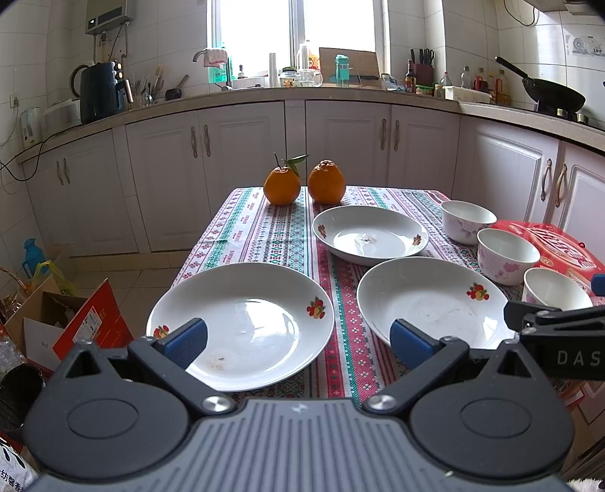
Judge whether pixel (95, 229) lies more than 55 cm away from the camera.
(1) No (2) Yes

(2)

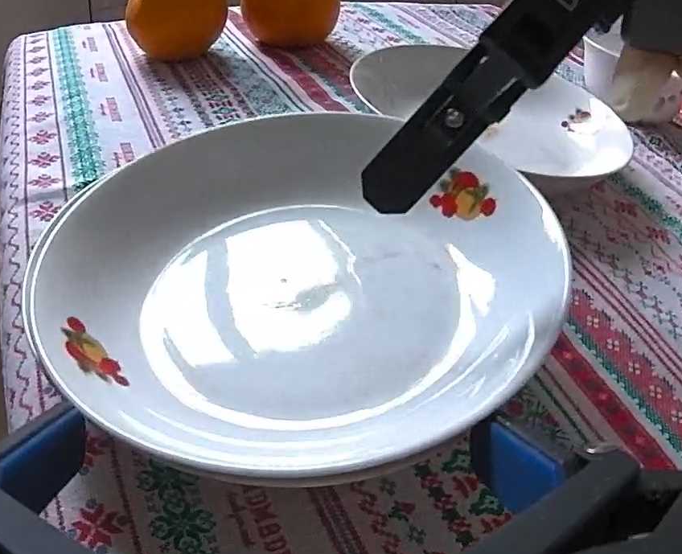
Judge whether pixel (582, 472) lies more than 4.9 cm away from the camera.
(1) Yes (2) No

(1)

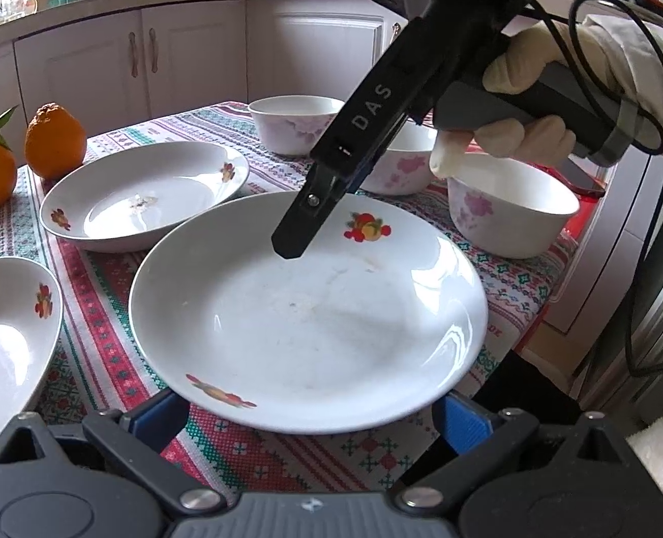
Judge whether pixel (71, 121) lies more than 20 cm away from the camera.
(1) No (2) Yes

(2)

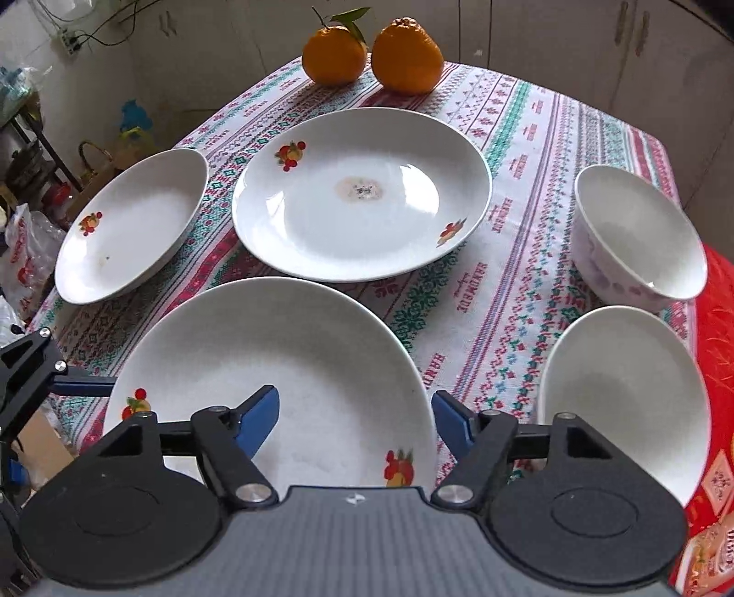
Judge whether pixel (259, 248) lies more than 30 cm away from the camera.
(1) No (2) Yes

(1)

